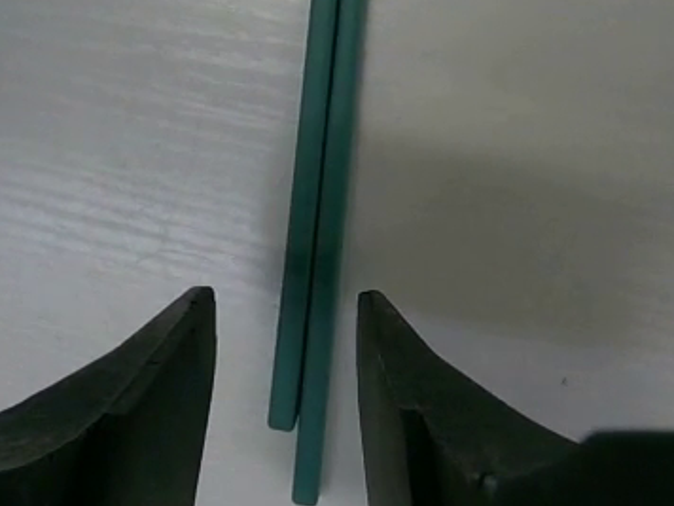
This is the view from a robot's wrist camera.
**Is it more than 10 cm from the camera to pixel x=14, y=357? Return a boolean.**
True

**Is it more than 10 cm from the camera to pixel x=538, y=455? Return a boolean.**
False

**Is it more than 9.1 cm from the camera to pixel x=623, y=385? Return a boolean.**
True

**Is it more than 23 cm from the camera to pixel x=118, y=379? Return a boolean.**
False

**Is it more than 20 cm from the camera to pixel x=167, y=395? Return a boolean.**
False

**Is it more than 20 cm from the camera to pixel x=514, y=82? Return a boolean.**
False

